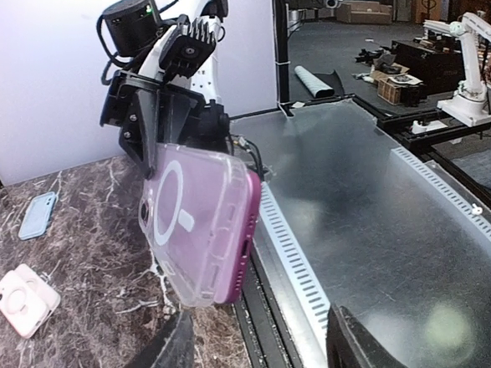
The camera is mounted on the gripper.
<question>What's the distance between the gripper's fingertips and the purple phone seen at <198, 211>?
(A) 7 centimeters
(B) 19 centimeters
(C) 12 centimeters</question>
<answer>A</answer>
